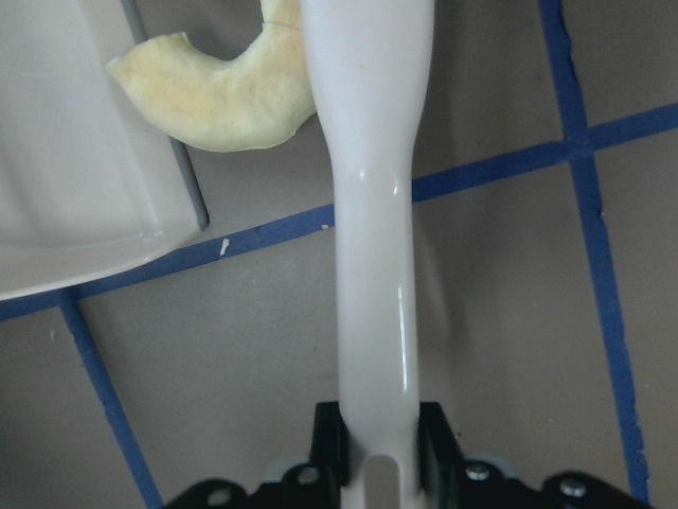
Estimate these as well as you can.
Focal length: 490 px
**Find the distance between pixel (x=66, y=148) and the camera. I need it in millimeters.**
212

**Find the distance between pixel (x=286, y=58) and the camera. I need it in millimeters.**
180

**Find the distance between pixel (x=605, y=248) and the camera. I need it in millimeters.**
211

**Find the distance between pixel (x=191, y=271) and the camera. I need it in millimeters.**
225

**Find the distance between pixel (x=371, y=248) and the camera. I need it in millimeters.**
138

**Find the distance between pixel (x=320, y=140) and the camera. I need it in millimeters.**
207

